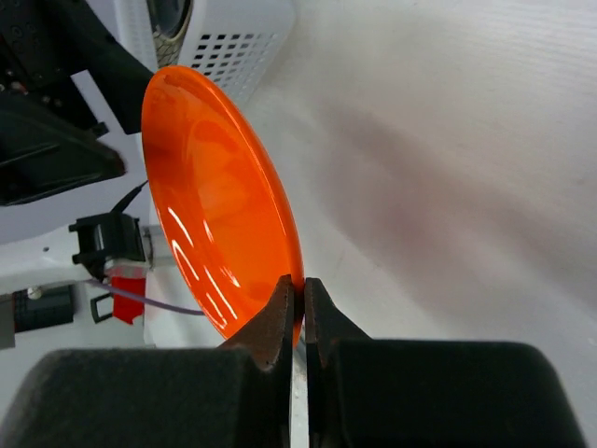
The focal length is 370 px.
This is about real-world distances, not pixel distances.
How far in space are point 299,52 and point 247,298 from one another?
0.238 metres

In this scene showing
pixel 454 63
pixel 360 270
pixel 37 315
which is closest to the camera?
pixel 454 63

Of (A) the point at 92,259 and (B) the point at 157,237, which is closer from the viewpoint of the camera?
(A) the point at 92,259

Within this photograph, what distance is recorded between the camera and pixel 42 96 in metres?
0.228

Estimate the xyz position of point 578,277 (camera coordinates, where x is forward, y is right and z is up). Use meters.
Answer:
(0.167, 0.127, -0.024)

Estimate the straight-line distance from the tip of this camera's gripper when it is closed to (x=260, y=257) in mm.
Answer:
44

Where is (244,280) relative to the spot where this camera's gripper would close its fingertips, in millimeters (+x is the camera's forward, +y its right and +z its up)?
(57, -31, -7)

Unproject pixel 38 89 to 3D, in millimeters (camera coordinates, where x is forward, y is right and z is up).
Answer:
(227, -165, 86)

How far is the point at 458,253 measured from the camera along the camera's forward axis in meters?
0.218

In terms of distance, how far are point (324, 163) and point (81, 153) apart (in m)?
0.184

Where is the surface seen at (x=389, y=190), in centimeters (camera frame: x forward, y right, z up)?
(25.8, 6.1, 2.5)

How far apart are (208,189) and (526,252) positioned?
0.174 meters

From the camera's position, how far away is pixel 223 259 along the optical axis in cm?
22.0

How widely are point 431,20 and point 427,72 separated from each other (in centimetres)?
3.0

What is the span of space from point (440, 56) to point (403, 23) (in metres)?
0.041

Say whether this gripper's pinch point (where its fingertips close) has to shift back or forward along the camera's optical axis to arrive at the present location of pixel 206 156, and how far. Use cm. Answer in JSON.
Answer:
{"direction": "forward", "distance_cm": 5.1}

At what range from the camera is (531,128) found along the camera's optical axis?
0.180 meters

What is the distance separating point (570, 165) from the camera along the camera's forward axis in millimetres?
167

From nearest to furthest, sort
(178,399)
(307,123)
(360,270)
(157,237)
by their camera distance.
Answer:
1. (178,399)
2. (360,270)
3. (307,123)
4. (157,237)

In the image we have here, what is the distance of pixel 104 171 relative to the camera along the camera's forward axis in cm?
19.7

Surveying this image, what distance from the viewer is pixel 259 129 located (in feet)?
1.327

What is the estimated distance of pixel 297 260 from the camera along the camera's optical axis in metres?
0.134

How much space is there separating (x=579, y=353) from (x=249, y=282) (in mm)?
164

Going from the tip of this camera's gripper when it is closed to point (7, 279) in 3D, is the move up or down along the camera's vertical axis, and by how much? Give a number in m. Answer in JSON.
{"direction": "down", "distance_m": 0.040}

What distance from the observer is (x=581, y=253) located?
16.6cm

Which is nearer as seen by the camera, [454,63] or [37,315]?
[454,63]

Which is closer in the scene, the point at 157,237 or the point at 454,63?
the point at 454,63
